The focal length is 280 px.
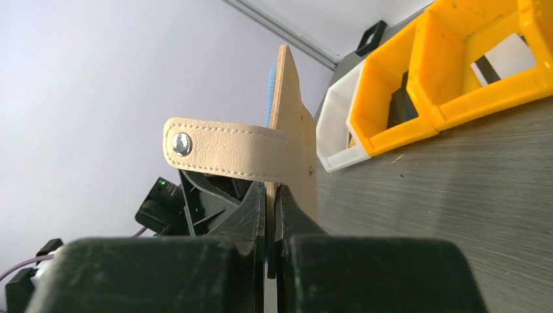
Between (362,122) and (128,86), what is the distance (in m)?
0.646

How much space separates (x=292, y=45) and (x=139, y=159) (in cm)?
57.6

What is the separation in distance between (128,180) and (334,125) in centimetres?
57.2

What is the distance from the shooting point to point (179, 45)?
80.2 cm

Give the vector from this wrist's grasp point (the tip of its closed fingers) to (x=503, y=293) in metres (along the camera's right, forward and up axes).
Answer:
(0.191, 0.084, -0.097)

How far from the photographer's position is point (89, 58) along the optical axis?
2.417 ft

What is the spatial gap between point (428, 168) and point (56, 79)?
2.850 feet

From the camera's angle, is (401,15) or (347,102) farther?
(401,15)

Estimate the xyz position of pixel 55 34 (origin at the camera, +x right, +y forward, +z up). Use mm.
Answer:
(-572, 715, 315)

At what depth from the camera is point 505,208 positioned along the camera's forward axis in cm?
26.2

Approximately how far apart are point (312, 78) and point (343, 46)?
139 mm

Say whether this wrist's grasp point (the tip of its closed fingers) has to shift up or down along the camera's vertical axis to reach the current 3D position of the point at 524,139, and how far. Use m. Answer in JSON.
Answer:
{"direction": "up", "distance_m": 0.035}

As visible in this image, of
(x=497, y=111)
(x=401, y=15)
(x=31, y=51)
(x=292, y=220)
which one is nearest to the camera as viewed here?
(x=292, y=220)

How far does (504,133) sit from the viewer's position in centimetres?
29.5

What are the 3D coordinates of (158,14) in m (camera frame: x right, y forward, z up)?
(-0.335, 0.785, 0.403)

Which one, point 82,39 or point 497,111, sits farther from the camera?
point 82,39

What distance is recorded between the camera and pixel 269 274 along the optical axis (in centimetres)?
9.1

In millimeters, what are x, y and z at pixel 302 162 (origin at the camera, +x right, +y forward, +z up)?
(13, 149, -3)

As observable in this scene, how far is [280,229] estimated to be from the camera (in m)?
0.086

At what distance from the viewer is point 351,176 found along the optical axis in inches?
20.41

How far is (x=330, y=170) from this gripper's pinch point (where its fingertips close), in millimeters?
404

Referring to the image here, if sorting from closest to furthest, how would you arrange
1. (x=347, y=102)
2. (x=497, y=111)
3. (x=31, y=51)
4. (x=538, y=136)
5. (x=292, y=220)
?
(x=292, y=220)
(x=538, y=136)
(x=497, y=111)
(x=347, y=102)
(x=31, y=51)

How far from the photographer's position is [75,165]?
729 millimetres

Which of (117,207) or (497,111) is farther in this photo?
(117,207)

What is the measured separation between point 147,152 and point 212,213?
0.563 m

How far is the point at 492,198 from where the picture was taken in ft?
0.906

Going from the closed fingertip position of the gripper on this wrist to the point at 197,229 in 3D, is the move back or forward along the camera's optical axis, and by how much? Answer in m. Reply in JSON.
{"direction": "forward", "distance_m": 0.153}
